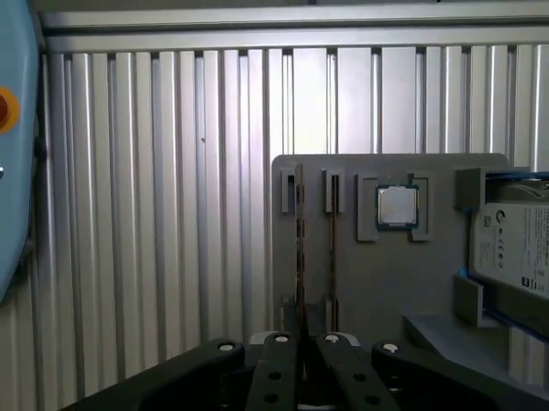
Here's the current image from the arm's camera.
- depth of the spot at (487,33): 29.4 centimeters
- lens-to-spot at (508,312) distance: 24.3 centimeters
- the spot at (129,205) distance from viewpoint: 30.8 centimeters
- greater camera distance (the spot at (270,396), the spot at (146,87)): The spot at (146,87)
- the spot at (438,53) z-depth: 29.6 centimeters
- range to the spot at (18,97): 26.8 centimeters
